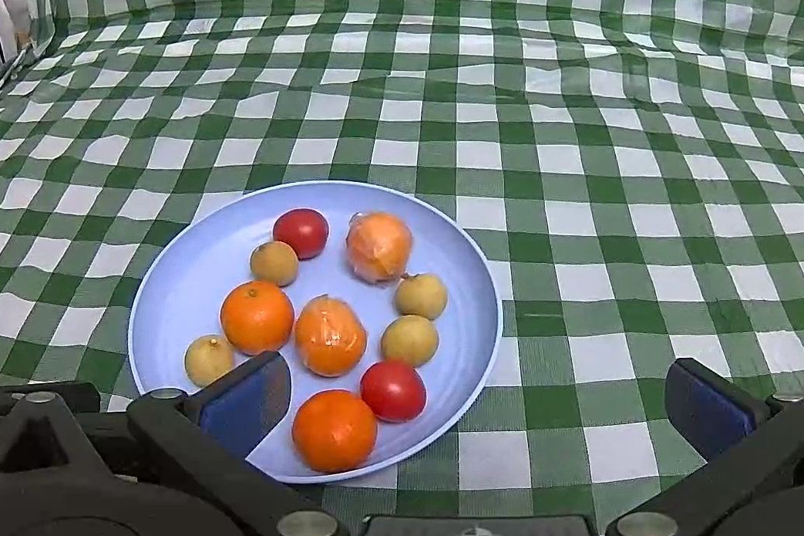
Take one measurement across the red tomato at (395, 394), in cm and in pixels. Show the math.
Physical span ≈ 3.1 cm
Opposite edges: (374, 363), (411, 418)
Span in the image = √((411 - 374)² + (418 - 363)²) = 66 px
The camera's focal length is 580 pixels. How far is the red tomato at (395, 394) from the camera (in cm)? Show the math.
Depth = focal length · physical span / span in the image = 580 · 3.1 / 66 = 27.2 cm
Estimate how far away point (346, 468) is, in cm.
22.8
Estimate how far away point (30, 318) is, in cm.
27.7
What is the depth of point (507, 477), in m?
0.25
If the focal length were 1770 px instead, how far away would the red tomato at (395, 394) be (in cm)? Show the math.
Depth = focal length · physical span / span in the image = 1770 · 3.1 / 66 = 83.1 cm
